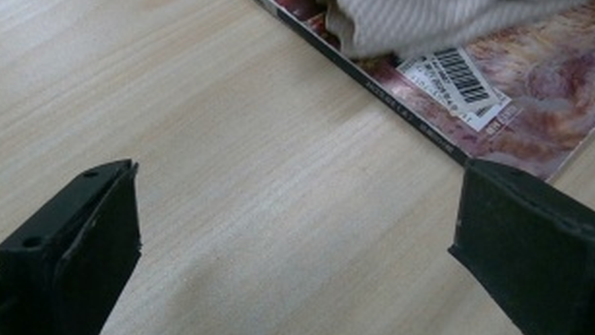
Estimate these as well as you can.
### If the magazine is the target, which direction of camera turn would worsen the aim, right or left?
left

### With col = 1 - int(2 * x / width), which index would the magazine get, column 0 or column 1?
column 0

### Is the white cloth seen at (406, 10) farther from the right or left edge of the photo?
left

